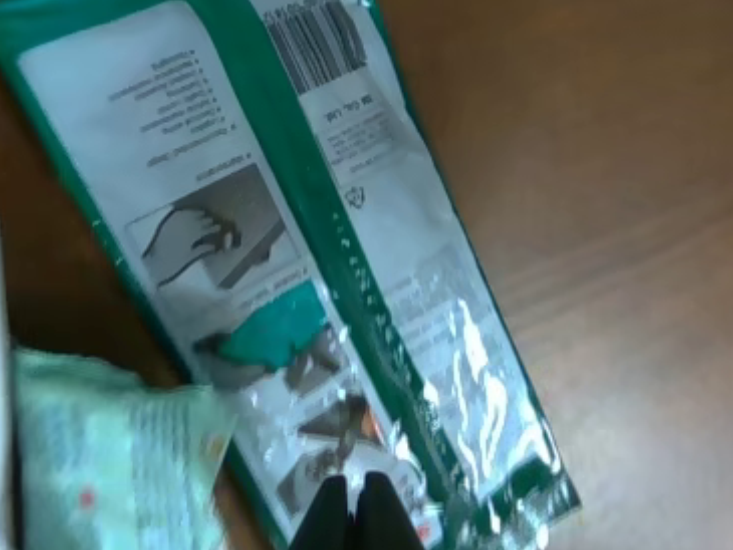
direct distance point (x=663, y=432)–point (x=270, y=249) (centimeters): 25.3
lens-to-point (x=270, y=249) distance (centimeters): 24.2
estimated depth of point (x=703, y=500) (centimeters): 37.9
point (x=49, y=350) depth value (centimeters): 22.5
